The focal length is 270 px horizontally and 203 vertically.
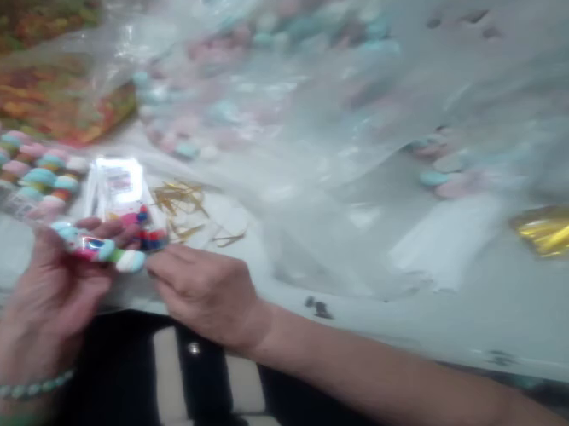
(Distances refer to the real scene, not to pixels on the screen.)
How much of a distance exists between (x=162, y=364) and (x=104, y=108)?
385 millimetres

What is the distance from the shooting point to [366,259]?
0.371 meters

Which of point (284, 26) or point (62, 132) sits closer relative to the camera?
point (62, 132)

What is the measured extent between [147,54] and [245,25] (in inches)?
4.86

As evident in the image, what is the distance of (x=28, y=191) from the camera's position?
0.765ft

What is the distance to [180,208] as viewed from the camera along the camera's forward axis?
0.317 metres

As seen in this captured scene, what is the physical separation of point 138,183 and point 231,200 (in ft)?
0.398

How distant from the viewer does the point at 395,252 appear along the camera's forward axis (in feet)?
1.264

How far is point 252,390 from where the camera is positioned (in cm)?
22.3

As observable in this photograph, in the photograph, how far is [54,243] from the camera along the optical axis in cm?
18.0

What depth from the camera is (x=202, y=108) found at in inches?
12.76

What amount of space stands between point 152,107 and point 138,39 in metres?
0.110

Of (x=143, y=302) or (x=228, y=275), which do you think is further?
(x=143, y=302)

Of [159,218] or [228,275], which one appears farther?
[159,218]

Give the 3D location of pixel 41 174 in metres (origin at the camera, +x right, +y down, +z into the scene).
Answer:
(-0.274, -0.058, 0.241)

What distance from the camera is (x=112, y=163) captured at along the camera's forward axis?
0.983 ft

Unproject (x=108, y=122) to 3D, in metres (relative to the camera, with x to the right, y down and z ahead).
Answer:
(-0.226, -0.161, 0.304)

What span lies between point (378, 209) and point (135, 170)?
310mm

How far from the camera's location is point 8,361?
0.478 feet

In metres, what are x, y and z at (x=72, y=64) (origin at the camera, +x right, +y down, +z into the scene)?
(-0.294, -0.286, 0.304)

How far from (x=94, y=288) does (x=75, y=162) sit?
0.686 feet
